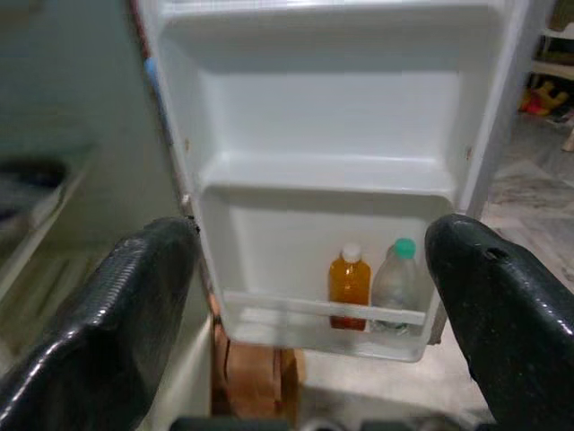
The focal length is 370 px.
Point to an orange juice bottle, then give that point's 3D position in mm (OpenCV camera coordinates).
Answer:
[347,287], at (89, 115, 569)

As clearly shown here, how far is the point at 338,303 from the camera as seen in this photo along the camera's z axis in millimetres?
595

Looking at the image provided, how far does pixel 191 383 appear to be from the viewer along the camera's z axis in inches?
25.22

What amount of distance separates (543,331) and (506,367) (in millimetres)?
13

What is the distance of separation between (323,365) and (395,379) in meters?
0.17

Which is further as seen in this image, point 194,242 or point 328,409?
point 328,409

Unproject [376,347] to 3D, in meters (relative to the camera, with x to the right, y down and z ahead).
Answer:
(0.147, 0.228, 0.624)

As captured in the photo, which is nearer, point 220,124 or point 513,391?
point 513,391

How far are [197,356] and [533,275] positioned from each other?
2.291ft

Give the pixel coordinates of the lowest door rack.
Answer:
[323,310]

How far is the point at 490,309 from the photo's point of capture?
0.07 m

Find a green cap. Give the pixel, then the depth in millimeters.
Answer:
(404, 248), 519 millimeters

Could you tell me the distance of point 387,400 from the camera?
0.82 m

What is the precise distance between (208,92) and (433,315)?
0.45 meters

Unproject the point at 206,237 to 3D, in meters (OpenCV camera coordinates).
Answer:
(-0.123, 0.035, 0.535)

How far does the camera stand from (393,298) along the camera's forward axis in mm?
561

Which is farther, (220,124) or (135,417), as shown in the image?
(220,124)

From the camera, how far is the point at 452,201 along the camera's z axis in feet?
1.43

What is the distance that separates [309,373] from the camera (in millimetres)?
871

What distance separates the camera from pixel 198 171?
1.644ft
